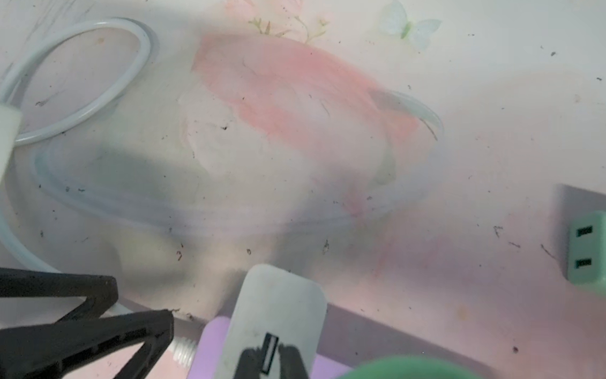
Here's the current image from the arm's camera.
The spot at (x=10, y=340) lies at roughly 10.4cm from the camera.
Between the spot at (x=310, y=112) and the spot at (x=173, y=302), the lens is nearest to the spot at (x=173, y=302).
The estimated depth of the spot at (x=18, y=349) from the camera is 10.3cm.
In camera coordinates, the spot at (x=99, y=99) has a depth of 23.8cm.
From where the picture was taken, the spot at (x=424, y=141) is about 26.2cm away.
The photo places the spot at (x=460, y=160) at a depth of 26.1cm.
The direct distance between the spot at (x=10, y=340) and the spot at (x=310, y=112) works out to 20.4cm.
